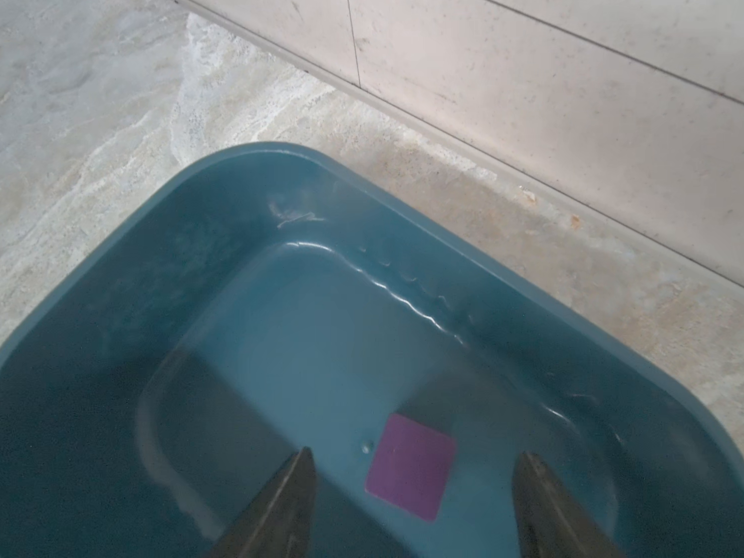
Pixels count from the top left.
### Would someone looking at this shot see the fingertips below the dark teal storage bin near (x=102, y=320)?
Yes.

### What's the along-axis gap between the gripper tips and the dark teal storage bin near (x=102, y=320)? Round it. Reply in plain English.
Along where the gripper points, the separation between its tips and the dark teal storage bin near (x=102, y=320) is 6 cm.

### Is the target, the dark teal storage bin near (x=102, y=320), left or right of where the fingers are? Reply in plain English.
The dark teal storage bin near (x=102, y=320) is positioned to the gripper's left.

